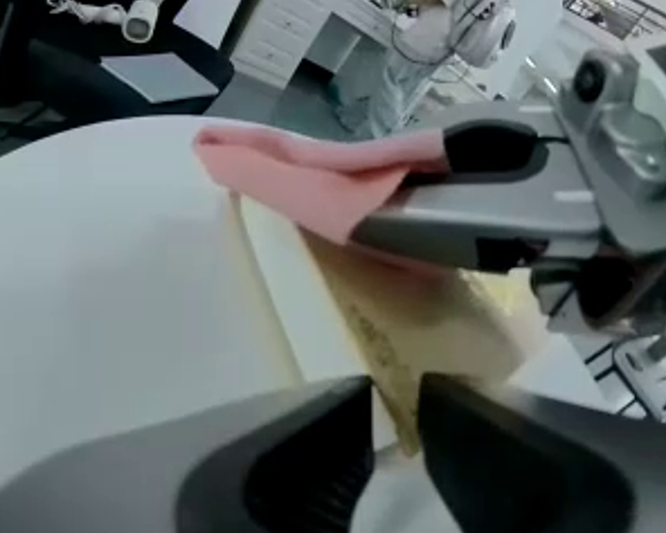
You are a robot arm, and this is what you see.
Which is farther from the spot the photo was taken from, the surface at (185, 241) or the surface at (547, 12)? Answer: the surface at (547, 12)
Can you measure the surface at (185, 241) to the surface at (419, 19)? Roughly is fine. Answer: 215 centimeters
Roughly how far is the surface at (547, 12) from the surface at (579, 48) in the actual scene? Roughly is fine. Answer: 169 centimeters
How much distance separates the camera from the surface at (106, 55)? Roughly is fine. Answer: 55 centimeters
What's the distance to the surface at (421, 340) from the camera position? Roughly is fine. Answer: 14 centimeters
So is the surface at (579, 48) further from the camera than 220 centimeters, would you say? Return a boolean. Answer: true
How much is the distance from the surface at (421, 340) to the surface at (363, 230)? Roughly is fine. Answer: 5 centimeters
